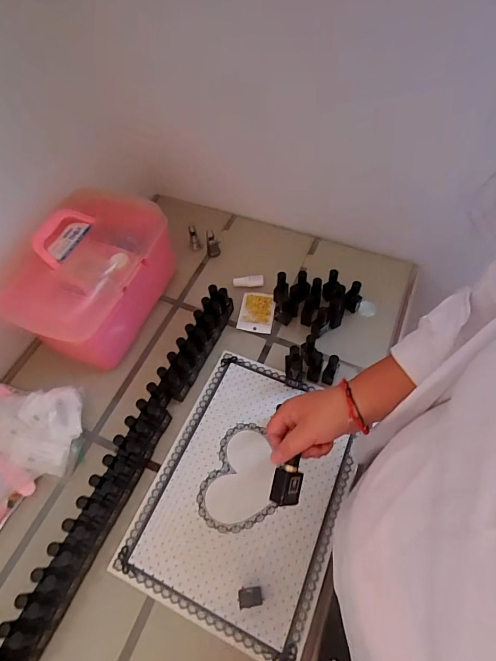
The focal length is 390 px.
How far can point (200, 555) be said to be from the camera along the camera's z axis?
1.994 feet

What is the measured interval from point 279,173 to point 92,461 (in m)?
0.563

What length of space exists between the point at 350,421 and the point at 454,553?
22.9cm

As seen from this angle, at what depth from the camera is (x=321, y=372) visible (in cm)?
73.0

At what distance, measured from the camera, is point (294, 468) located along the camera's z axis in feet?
1.575

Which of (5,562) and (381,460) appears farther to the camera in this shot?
(5,562)

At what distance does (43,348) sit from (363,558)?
68.8cm

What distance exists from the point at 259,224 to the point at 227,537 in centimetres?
66.8

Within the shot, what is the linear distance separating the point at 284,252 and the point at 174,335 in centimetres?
33.8

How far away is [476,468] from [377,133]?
16.51 inches

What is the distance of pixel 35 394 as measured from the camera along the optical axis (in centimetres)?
72.0

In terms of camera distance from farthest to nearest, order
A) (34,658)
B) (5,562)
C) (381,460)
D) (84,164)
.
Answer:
(84,164) > (5,562) > (34,658) > (381,460)

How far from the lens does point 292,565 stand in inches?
23.48

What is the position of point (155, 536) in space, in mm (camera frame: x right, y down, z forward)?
(-141, 315, 621)

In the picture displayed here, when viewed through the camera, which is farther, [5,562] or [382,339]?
[382,339]

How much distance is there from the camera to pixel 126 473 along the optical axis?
2.044 feet

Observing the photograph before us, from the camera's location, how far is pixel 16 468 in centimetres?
67.2

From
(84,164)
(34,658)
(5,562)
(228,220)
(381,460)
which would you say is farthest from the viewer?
(228,220)

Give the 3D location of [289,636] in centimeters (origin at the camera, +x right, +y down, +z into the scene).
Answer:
(5.8, 41.7, 55.5)

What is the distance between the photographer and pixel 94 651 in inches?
23.22

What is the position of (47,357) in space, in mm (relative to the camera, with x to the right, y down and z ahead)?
(-402, 51, 799)

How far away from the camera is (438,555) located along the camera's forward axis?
240mm

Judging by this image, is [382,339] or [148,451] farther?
[382,339]
